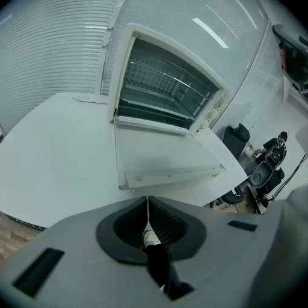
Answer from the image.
which nearer the point at (108,171) vs the point at (93,218) - The point at (93,218)
farther target (the point at (201,209), the point at (69,132)) - The point at (69,132)
the point at (74,147) distance from viewpoint - 16.9 cm
range to the point at (83,205) - 11.1 cm
